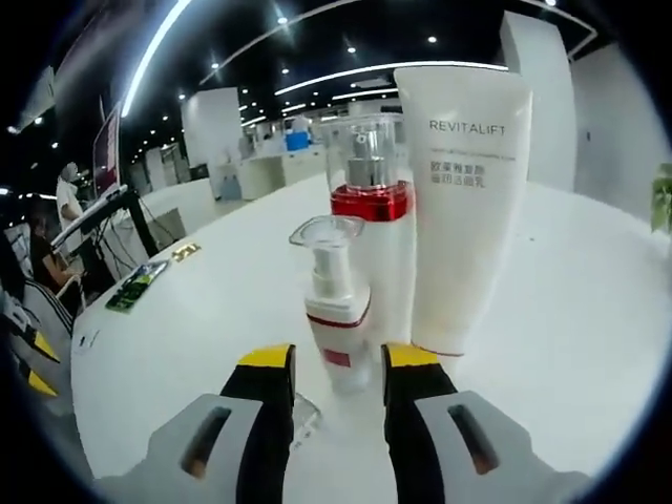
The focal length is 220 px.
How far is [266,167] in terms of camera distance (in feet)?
11.29

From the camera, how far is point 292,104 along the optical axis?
15.116 ft

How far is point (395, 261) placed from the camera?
10.4cm

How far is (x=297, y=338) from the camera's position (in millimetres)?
185

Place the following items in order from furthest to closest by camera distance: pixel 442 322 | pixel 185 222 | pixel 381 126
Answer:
pixel 185 222 > pixel 442 322 > pixel 381 126

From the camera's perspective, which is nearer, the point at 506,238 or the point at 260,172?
the point at 506,238

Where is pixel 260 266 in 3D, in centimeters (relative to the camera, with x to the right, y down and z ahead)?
(-10.9, 2.6, 30.1)

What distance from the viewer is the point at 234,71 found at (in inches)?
121.18

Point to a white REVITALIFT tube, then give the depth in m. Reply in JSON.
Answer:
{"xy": [459, 200], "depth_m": 0.078}

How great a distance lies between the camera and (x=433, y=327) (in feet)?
0.37

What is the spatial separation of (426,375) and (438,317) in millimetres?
42

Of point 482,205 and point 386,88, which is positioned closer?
point 482,205

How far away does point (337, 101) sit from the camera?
459.0cm

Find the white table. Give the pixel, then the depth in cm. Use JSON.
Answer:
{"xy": [189, 347], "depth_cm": 17.5}

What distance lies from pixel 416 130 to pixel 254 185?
12.280 ft

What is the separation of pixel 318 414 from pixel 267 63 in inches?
199.63

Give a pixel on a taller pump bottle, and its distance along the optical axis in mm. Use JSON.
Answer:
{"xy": [370, 226], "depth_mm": 96}

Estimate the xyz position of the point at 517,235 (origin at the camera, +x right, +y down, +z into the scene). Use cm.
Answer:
(29.8, -2.0, 28.2)

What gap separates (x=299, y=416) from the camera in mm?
119

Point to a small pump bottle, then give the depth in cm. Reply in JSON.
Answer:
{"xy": [336, 315], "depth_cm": 9.2}
